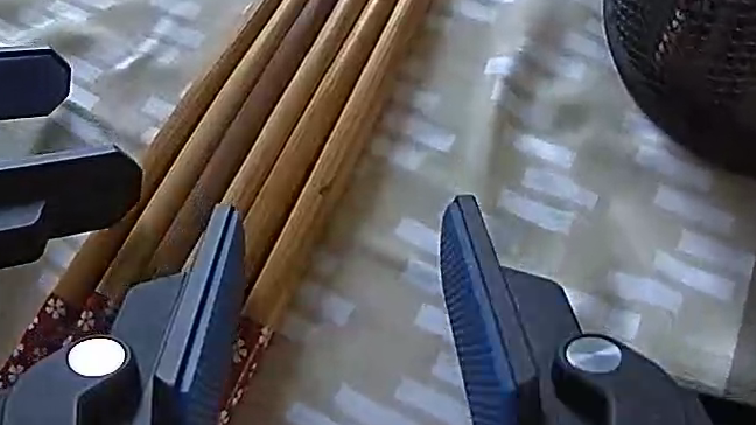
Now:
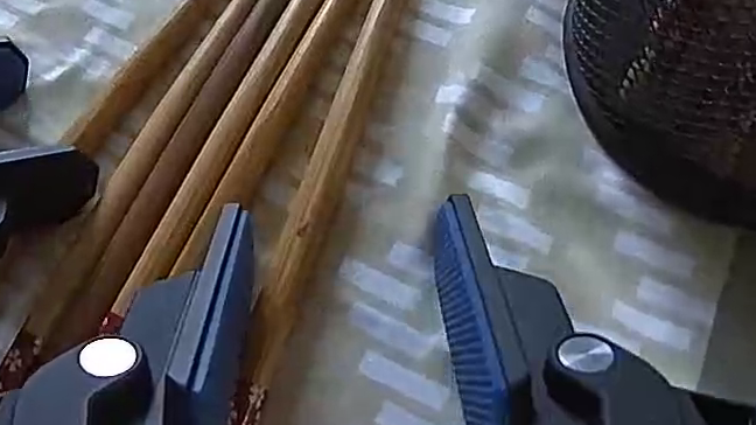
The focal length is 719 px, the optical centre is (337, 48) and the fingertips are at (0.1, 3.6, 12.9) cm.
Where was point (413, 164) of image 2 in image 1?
[464, 130]
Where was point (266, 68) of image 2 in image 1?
[324, 49]
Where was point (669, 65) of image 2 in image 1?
[700, 26]
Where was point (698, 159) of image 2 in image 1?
[733, 112]
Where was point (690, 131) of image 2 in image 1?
[723, 86]
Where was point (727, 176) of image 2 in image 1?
out of view
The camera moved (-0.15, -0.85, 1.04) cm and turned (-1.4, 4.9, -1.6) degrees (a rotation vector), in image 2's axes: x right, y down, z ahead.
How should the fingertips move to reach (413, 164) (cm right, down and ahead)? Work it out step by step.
Match in image 1: (464, 130)
Lens distortion: small
With the camera's turn undone = (464, 130) rotated by (1.4, -4.9, 1.6) degrees = (399, 114)
Parallax in y = 114 - 164 = -50 px
Pixels from centre = 114 - 48 = 66 px
Depth = (focal length · move down - pixels from centre · move ahead) / parallax = (719 · (-0.85) - 66 · 1.04) / (-50) = (-611.15 - 68.64) / (-50) = -679.79 / (-50) = 13.6 cm
Right of the camera = (x - centre x) · depth / focal length = (413 - 337) · 13.6 / 719 = 1.4 cm
Down from the camera = (y - centre y) · depth / focal length = (164 - 48) · 13.6 / 719 = 2.2 cm
Offset = (right, down, depth) - fingertips = (1.4, 2.2, 13.6) - (0.1, 3.6, 12.9) = (1.3, -1.4, 0.7) cm
Would the fingertips close on that exact spot? maybe
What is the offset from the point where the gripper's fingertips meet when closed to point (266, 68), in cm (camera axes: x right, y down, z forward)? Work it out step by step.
Match in image 1: (324, 49)
Lens distortion: small
With the camera's turn undone = (324, 49) rotated by (1.4, -4.9, 1.6) degrees = (262, 30)
Parallax in y = 30 - 68 = -38 px
Pixels from centre = 30 - 48 = -18 px
Depth = (focal length · move down - pixels from centre · move ahead) / parallax = (719 · (-0.85) - (-18) · 1.04) / (-38) = (-611.15 - (-18.72)) / (-38) = -592.43 / (-38) = 15.6 cm
Right of the camera = (x - centre x) · depth / focal length = (266 - 337) · 15.6 / 719 = -1.5 cm
Down from the camera = (y - centre y) · depth / focal length = (68 - 48) · 15.6 / 719 = 0.4 cm
Offset = (right, down, depth) - fingertips = (-1.5, 0.4, 15.6) - (0.1, 3.6, 12.9) = (-1.6, -3.2, 2.7) cm
Would the fingertips close on that exact spot? no
